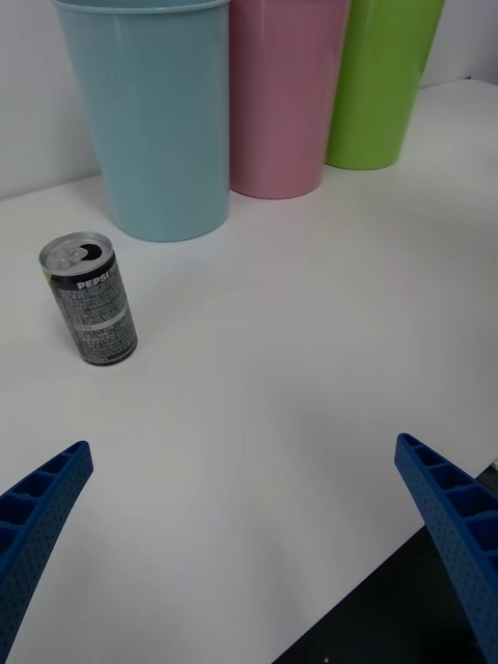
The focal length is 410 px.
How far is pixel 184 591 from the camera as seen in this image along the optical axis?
232 mm

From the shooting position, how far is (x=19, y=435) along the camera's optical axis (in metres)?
0.30

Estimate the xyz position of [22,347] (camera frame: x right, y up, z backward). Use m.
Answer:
(-0.205, -0.012, -0.369)

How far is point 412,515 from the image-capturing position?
26.3 cm

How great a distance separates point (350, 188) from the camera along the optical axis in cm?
57.9

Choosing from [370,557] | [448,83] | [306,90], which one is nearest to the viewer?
[370,557]

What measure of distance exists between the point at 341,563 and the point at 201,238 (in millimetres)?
373

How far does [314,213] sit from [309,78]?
5.98 inches

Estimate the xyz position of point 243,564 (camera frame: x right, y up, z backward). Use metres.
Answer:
(-0.003, -0.138, -0.242)

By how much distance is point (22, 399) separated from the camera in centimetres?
32.6

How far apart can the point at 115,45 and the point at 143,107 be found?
0.167 ft

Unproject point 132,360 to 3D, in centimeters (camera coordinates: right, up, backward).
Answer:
(-10.1, -2.3, -35.6)

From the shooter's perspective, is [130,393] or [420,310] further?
[420,310]

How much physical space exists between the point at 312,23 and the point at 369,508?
1.486 feet

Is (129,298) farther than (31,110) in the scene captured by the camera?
No

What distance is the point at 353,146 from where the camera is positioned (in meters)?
0.59

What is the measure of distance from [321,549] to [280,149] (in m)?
0.44

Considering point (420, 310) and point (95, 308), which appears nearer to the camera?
point (95, 308)

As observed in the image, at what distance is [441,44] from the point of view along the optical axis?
32.51 inches

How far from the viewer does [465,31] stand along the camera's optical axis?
2.760 feet

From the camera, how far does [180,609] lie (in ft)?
0.74

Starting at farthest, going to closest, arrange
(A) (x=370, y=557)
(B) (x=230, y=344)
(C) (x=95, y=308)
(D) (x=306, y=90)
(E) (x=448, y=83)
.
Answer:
(E) (x=448, y=83) → (D) (x=306, y=90) → (B) (x=230, y=344) → (C) (x=95, y=308) → (A) (x=370, y=557)

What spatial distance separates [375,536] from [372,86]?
1.752ft
